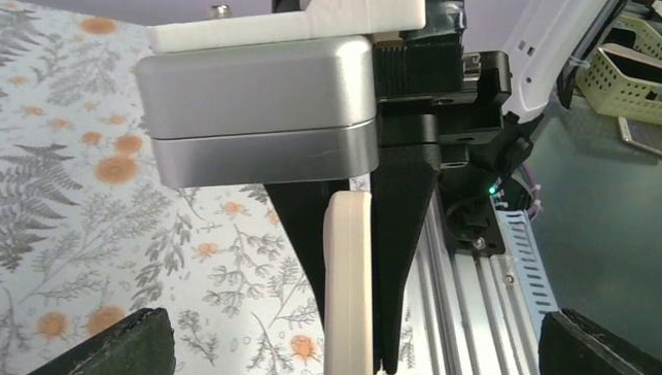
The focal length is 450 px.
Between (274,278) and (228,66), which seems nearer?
(228,66)

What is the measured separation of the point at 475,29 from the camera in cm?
74.3

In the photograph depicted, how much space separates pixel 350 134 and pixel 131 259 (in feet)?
1.31

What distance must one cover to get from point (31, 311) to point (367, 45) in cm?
40.7

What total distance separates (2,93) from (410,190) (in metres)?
0.57

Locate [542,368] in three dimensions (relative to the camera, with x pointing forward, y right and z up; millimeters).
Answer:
(94, 45, -38)

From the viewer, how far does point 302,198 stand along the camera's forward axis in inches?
5.46

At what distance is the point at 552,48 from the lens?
14.62 inches

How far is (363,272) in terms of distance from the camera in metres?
0.12

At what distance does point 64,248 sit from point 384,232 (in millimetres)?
379

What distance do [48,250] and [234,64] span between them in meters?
0.42

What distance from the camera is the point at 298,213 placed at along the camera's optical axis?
0.14 meters

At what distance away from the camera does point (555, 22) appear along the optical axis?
358 mm

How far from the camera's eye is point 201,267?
42.9 centimetres

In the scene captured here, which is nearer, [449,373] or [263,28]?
[263,28]

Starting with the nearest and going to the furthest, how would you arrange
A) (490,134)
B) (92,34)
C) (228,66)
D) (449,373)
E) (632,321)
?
(228,66), (490,134), (449,373), (632,321), (92,34)

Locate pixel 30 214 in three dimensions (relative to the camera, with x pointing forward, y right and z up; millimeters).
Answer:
(429, -283, -25)

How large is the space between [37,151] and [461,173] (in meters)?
0.47

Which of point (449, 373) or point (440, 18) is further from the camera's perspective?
point (449, 373)

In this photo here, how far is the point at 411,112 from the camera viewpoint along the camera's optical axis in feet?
0.44

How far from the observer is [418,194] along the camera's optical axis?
0.13 metres

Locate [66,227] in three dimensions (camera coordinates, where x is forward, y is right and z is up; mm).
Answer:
(429, -248, -37)

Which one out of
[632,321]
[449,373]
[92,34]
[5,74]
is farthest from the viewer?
[92,34]
